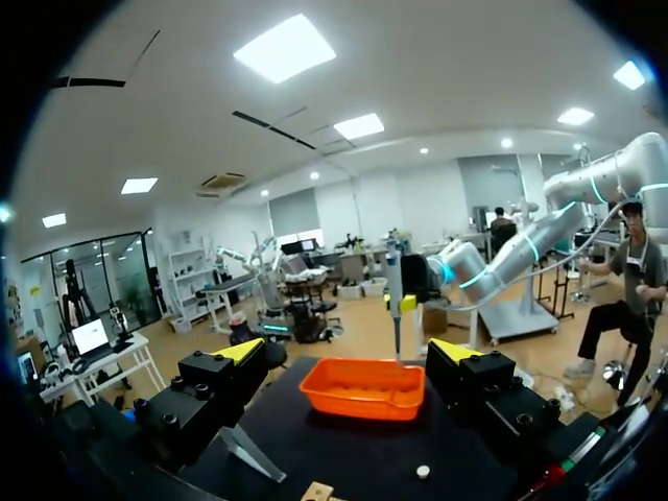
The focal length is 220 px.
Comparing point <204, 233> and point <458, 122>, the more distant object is point <204, 233>.
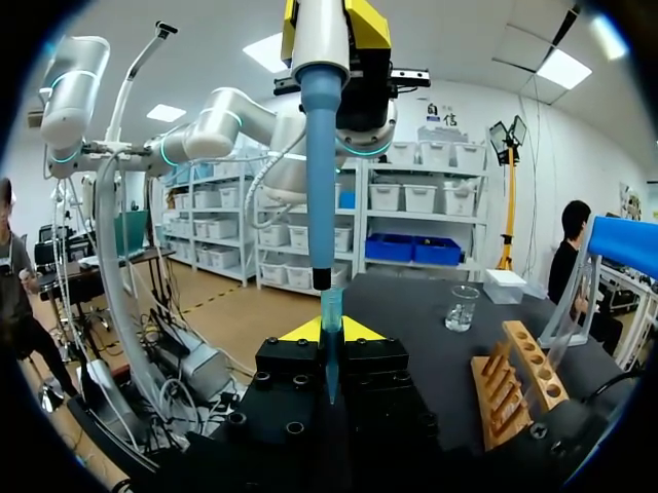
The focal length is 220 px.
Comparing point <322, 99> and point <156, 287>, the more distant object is point <156, 287>.
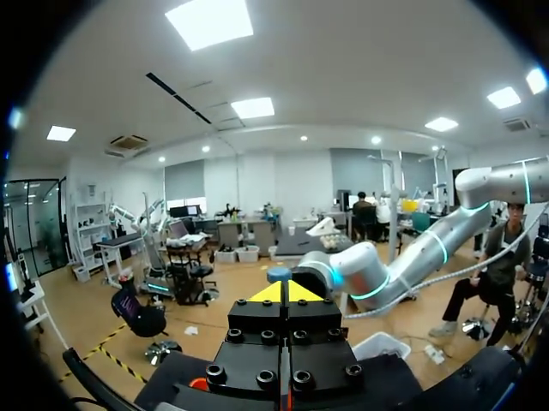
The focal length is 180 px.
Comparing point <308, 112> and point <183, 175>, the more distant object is point <183, 175>.
